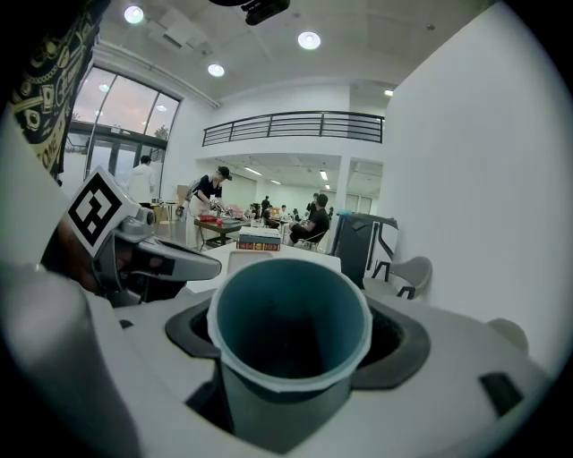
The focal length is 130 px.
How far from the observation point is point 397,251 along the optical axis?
144.2 cm

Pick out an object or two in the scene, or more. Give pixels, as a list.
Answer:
- upright cup [291, 332]

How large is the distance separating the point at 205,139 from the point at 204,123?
739 millimetres

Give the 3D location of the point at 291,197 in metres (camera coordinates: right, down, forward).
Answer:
(0.063, -1.335, 6.044)

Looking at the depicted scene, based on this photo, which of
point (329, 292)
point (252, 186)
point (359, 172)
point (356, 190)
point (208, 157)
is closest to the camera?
point (329, 292)

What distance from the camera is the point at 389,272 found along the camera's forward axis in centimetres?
114.9

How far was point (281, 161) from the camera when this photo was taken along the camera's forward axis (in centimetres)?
418.9

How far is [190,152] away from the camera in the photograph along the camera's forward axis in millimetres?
4211

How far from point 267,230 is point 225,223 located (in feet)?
3.864

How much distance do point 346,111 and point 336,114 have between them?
31.2 centimetres

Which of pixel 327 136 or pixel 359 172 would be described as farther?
pixel 359 172

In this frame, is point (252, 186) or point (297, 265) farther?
point (252, 186)

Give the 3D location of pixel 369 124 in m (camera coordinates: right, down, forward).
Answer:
(1.934, -2.492, 2.562)

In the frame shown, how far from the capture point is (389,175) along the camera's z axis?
2100 millimetres

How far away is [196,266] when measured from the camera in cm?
12.8

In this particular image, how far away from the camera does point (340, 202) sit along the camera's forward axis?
2905mm

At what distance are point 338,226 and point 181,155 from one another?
586.1 centimetres

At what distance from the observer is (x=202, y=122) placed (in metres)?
4.185
